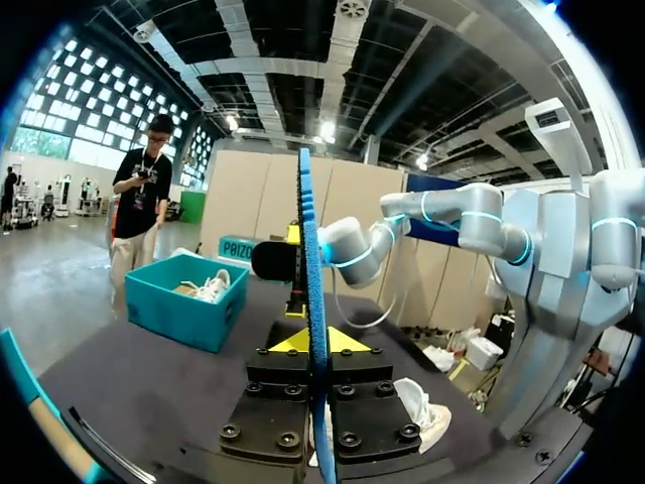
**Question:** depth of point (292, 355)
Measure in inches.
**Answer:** 3.3 in

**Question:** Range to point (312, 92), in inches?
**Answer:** 218.4 in

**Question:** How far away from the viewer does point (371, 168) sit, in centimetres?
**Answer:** 220.4 cm

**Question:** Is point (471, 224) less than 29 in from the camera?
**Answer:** yes

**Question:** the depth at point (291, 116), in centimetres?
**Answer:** 712.2 cm

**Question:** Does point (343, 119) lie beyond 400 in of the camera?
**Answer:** no

